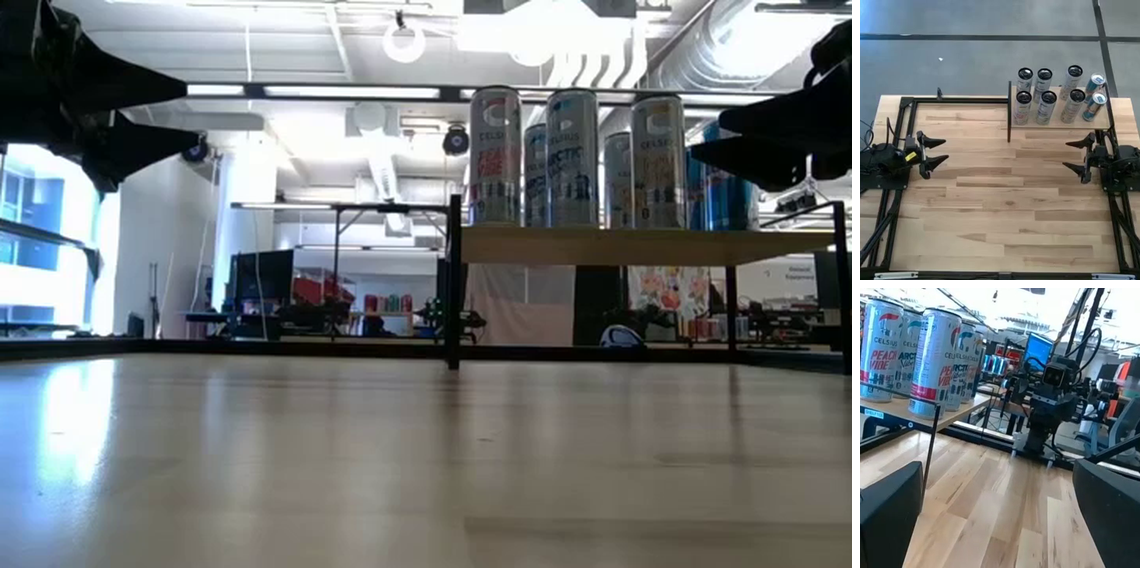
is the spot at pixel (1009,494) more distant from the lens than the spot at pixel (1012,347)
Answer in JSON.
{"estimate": false}
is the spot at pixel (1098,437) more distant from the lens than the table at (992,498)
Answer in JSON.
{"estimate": true}
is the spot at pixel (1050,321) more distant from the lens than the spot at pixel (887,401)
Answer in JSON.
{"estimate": true}
